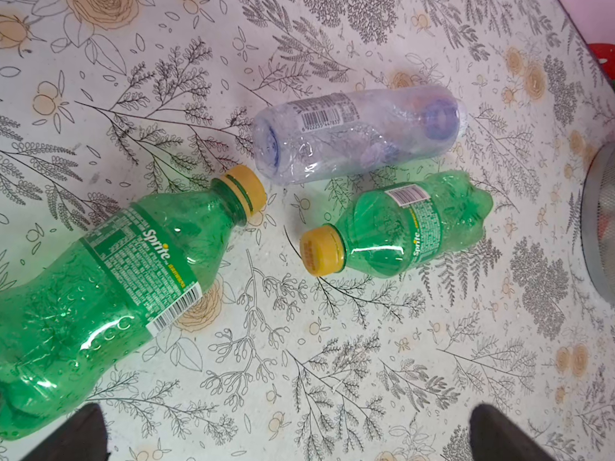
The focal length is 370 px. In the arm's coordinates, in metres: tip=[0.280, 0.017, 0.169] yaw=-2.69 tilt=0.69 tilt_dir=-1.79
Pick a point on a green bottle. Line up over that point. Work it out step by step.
Green bottle: at (33, 350)
Going straight down, the gripper lands at: (167, 311)
Error right in the picture ≈ -0.064 m
Error up in the picture ≈ 0.000 m
Picture right, in the arm's axes = (cos(yaw), sin(yaw)) = (cos(-2.69), sin(-2.69)) = (-0.900, -0.436)
Picture up, in the arm's axes = (-sin(yaw), cos(yaw)) = (0.436, -0.900)
Move = error right × picture right + error up × picture up = -0.064 × (-0.900, -0.436) + 0.000 × (0.436, -0.900) = (0.058, 0.028) m
Goal = tip + move = (0.280, 0.017) + (0.058, 0.028) = (0.338, 0.045) m
Length of the move = √(0.058² + 0.028²) = 0.064 m
Already lined up (within 0.02 m)? 0.064 ≥ 0.02, so no
